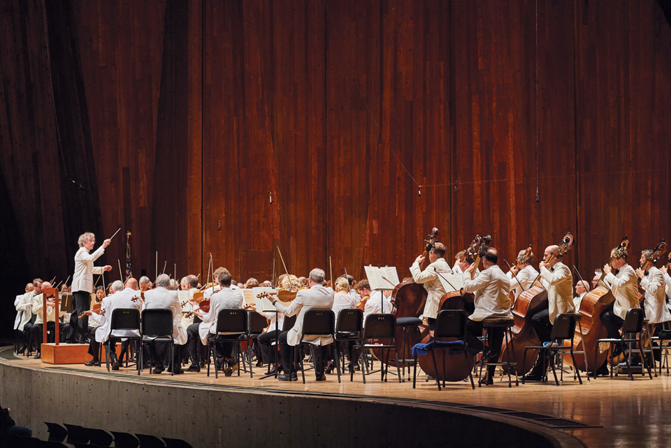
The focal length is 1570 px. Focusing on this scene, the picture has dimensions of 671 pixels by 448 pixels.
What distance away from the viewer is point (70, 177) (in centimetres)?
2818

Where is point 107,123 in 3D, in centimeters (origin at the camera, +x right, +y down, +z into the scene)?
(-401, -176, 2751)

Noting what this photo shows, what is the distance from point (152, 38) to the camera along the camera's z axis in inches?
1078

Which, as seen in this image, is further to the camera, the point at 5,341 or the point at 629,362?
the point at 5,341

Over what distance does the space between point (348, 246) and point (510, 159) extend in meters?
3.38

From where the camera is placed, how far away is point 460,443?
9.76 metres

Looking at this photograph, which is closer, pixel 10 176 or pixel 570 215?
pixel 570 215

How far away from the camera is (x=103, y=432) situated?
472 inches

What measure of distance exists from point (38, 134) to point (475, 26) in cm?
846

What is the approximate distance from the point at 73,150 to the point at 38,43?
200 centimetres

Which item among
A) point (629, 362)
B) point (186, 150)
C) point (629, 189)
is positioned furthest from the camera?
point (186, 150)

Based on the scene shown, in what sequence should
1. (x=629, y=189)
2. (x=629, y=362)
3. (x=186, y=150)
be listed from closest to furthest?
1. (x=629, y=362)
2. (x=629, y=189)
3. (x=186, y=150)

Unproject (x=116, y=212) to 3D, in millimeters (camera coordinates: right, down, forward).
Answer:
(-3864, -203, 27612)

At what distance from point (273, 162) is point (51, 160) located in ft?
14.1

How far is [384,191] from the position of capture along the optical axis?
2563cm

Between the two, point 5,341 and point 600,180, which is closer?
point 600,180

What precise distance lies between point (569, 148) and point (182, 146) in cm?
720

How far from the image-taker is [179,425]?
13182mm

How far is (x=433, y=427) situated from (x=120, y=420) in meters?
4.47

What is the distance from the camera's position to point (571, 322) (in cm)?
1433

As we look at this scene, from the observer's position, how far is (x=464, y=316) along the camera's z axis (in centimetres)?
1349

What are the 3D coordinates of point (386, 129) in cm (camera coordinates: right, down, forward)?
(84, -154, 2572)

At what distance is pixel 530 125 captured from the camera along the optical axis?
78.9 ft
